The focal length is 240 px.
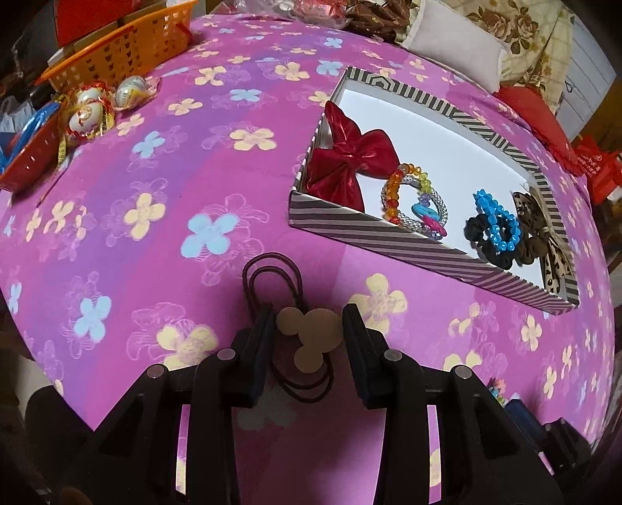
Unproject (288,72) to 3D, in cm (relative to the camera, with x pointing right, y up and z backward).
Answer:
(-2.5, 24.4, -25.3)

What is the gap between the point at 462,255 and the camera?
125 mm

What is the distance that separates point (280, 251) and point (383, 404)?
0.110 m

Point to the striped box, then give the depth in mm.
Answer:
[393,239], 136 mm

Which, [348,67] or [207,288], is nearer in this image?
[207,288]

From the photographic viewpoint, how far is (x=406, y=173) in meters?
0.175

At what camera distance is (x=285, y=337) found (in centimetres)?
13.1

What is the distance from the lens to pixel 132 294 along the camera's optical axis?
0.126 m

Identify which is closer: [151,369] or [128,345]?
[151,369]

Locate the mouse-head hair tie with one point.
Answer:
(309, 334)

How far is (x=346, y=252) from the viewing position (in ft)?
0.517

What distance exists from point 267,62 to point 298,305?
312 mm

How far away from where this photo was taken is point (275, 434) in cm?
10.6

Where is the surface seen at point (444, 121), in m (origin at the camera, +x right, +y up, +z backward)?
(0.179, 0.174, -0.240)

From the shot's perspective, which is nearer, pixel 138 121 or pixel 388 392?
pixel 388 392

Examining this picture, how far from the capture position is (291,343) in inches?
5.11

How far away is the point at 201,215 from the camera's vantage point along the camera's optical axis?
0.156 m

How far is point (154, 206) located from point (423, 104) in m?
0.315
